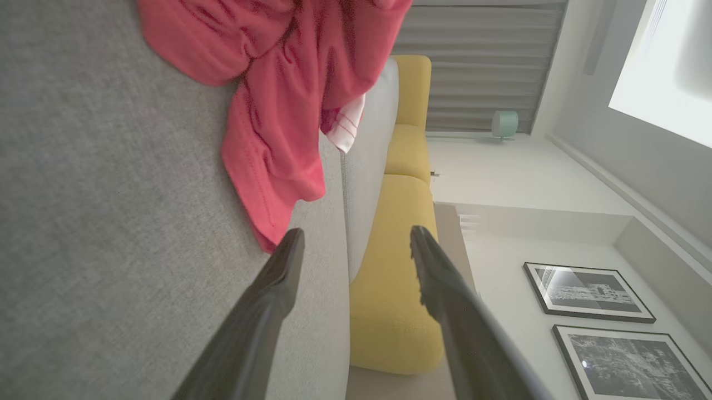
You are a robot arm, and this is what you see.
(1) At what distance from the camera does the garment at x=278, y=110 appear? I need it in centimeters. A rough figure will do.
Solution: Approximately 14 centimeters
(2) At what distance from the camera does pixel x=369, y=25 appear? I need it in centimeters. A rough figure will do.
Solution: Approximately 11 centimeters
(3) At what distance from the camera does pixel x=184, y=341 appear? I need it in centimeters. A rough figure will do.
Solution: Approximately 13 centimeters
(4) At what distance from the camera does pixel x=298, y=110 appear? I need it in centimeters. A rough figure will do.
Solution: Approximately 15 centimeters
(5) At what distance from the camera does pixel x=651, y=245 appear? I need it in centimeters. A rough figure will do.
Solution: Approximately 168 centimeters
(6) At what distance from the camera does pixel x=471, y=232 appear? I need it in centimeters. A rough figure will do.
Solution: Approximately 211 centimeters
